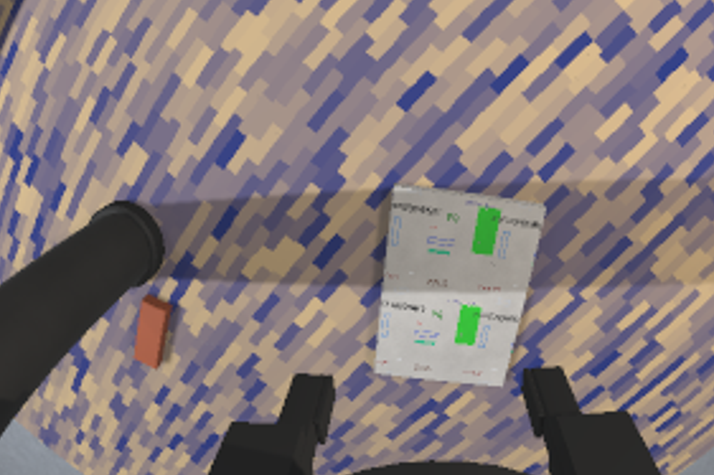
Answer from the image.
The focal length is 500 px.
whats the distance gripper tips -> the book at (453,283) roughly 28.7 cm
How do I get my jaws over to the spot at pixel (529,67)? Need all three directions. Go 8.9 cm right, 10.7 cm up and 27.7 cm forward.
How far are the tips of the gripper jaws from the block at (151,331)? That's about 42.5 cm.
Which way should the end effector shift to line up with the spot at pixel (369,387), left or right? Should be left.
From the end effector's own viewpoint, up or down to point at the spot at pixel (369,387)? In the picture, down.
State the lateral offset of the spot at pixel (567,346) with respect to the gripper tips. Probably 14.9 cm right.
